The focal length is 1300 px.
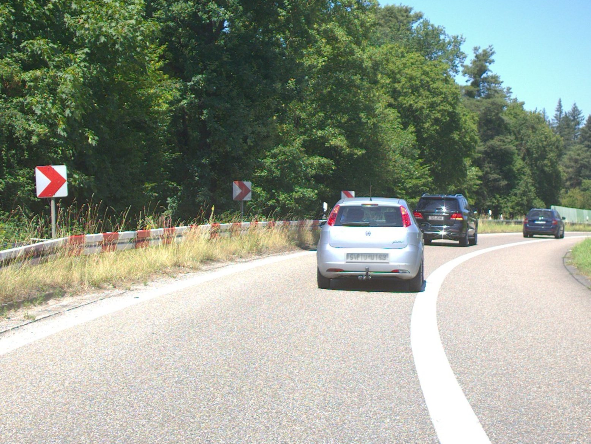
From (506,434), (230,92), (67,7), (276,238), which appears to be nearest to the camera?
(506,434)

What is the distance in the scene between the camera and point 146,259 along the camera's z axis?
839 inches

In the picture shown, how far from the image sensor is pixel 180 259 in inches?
920

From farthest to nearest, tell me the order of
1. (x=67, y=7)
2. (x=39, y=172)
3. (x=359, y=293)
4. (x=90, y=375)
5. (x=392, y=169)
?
(x=392, y=169) → (x=67, y=7) → (x=39, y=172) → (x=359, y=293) → (x=90, y=375)

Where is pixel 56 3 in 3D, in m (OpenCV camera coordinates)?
(-4.88, -4.41, 26.48)

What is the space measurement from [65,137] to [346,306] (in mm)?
10036

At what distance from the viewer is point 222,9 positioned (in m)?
32.2

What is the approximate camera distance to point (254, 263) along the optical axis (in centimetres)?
2589

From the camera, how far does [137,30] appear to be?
1049 inches

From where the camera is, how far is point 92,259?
18.5 m

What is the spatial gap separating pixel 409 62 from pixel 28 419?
72.1 m

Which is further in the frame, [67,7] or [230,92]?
[230,92]

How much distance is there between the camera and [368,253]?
1931cm

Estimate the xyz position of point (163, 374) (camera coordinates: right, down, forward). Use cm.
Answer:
(-104, 119, 1025)

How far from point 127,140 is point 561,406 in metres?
21.1

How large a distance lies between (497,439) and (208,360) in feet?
12.2

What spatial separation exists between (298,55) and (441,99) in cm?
3973

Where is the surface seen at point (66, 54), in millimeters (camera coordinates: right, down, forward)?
(-4556, -3305, 25843)

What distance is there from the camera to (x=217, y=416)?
854cm

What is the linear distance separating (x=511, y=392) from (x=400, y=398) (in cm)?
111

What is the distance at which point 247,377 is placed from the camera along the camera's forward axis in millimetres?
10185

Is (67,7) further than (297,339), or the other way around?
(67,7)
